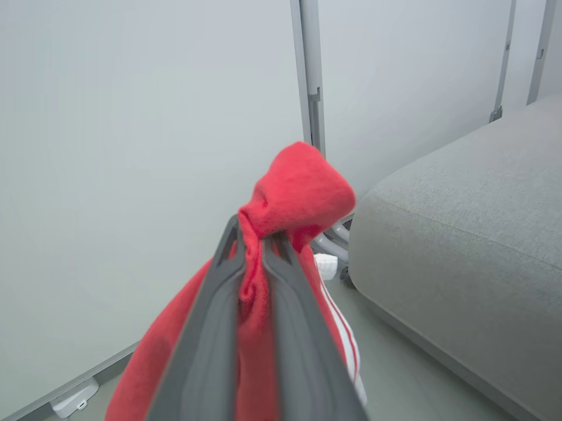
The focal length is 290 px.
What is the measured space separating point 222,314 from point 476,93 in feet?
4.73

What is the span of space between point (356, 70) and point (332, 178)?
30.53 inches

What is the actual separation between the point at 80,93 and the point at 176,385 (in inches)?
21.05

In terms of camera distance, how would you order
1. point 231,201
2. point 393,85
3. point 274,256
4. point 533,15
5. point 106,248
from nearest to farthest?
point 274,256 < point 106,248 < point 231,201 < point 393,85 < point 533,15

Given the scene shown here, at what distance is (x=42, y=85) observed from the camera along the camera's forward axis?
1.307 ft

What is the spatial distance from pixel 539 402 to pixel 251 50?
2.417 feet

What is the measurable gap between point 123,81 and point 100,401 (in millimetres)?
664

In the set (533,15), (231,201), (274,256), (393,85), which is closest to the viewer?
(274,256)

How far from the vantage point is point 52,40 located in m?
0.39

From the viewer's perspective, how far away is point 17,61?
371mm

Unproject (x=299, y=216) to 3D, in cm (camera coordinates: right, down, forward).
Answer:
(0.6, 0.2, 8.9)

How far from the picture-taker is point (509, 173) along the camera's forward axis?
18.62 inches

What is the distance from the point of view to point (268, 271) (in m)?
0.08

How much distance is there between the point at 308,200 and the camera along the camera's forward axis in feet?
0.30

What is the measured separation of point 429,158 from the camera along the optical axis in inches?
23.85

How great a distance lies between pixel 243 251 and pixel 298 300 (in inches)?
0.89

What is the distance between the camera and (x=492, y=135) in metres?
0.62

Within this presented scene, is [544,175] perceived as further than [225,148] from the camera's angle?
No

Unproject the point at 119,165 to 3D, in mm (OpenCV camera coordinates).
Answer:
(-296, -82, 505)

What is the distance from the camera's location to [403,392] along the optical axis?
562 mm

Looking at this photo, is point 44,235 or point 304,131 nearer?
point 44,235

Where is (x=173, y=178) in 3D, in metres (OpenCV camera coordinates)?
(-0.220, -0.067, 0.573)

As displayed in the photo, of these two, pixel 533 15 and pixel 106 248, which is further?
pixel 533 15
